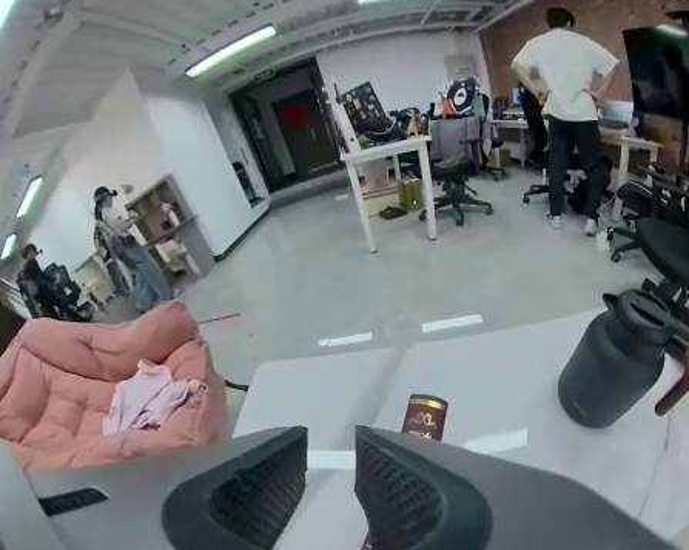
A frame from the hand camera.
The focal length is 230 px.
From where this photo was taken, how far away is the spot at pixel [467, 282], in m? Leave out the unit.
1.37

So is the spot at pixel [154, 287] further from the camera than 5 metres, would you say? Yes or no?
No

Give the depth of the spot at pixel [375, 174] relative to the camera. Use m. Leave out the unit.
2.69

Determine the distance from the spot at pixel [191, 202] to the spot at pixel [154, 287]. Use m. Leave out the unit.
1.24

Depth of the spot at pixel [191, 202] from the viewer, in m? Leave out the unit.
2.82

